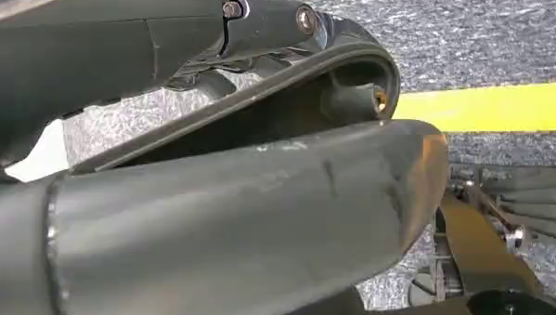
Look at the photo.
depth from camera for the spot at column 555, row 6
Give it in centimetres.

about 53.5 centimetres

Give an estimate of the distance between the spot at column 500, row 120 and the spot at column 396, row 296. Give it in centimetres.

about 37.4 centimetres

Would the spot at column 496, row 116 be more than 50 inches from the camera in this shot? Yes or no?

no

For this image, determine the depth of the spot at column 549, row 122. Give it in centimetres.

about 55.9 centimetres

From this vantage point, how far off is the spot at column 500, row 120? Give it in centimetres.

about 59.4 centimetres

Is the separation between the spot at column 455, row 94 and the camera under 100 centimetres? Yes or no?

yes

